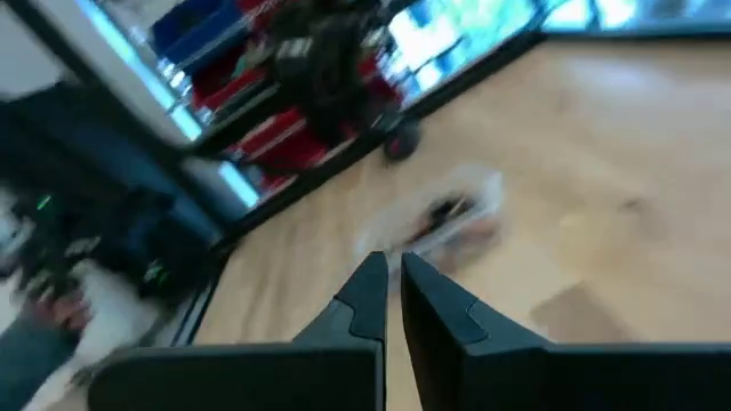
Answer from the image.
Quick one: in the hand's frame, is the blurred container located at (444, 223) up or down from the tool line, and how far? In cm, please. You'd move 9.9cm down.
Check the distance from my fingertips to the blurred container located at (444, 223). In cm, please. Distance is 29.5cm.
